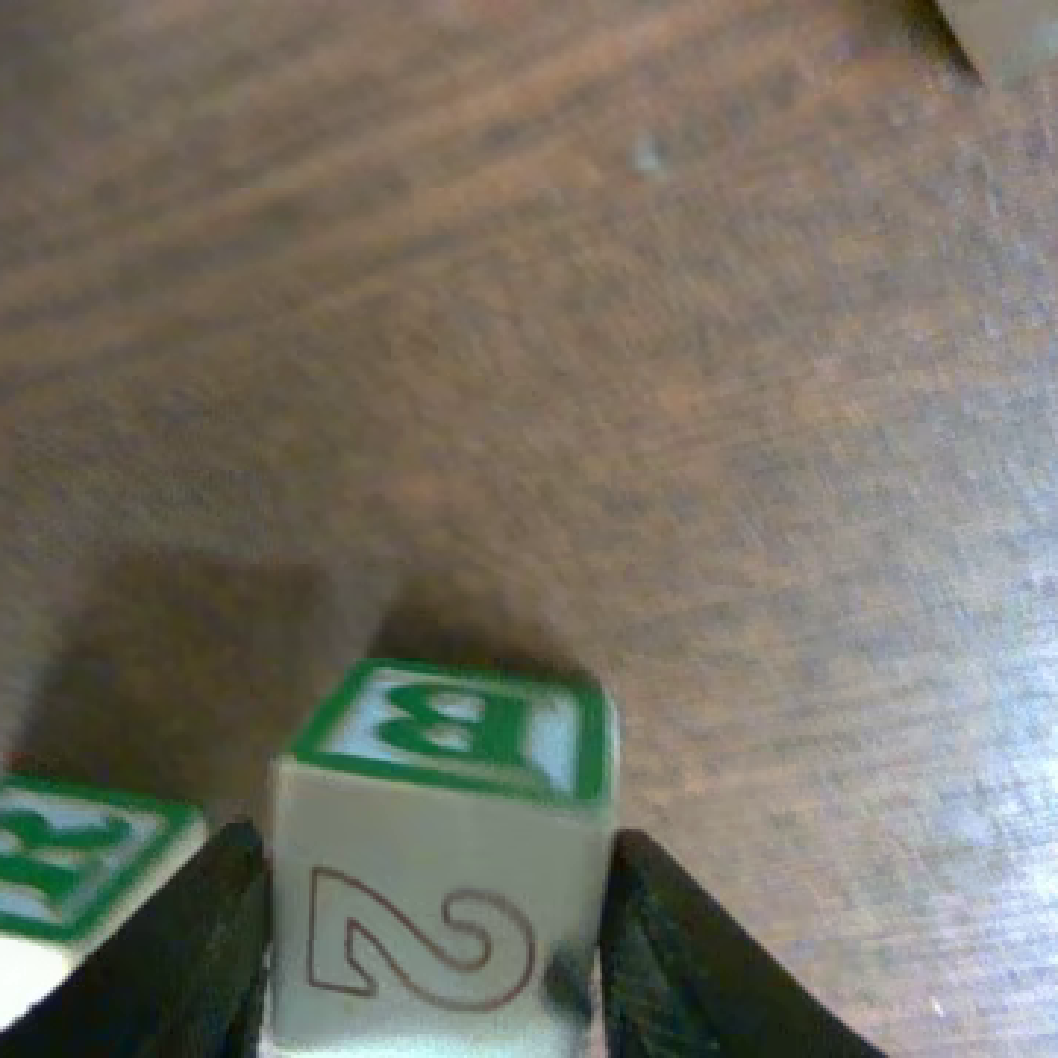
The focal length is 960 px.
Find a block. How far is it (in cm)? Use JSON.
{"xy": [448, 765], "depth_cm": 8.7}
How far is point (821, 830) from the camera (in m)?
0.106
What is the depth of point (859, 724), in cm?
10.3
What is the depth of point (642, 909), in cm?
7.7
